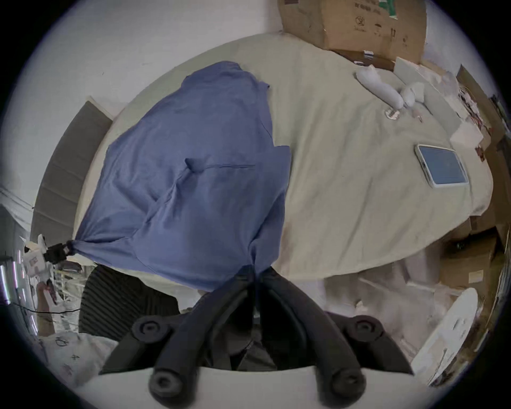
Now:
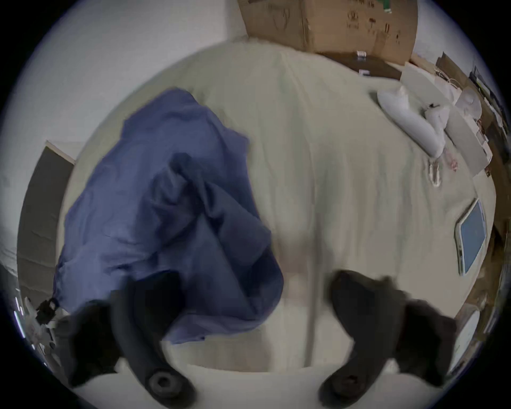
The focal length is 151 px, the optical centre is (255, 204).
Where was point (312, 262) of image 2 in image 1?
[292, 122]
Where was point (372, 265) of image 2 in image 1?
[326, 129]
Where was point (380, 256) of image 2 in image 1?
[331, 127]
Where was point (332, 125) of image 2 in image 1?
[316, 84]
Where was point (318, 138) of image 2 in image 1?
[306, 88]
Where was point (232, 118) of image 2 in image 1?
[264, 79]
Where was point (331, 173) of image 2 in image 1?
[308, 98]
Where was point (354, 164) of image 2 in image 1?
[322, 97]
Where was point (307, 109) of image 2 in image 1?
[305, 78]
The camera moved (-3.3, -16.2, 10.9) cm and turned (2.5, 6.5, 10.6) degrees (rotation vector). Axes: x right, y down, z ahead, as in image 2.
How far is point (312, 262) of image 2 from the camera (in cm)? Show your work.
In image 1: (292, 122)
Lens distortion: too large to triangulate
Estimated depth ≈ 10.1 cm
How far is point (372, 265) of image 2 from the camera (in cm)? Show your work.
In image 1: (326, 129)
Lens distortion: too large to triangulate
Estimated depth ≈ 8.9 cm
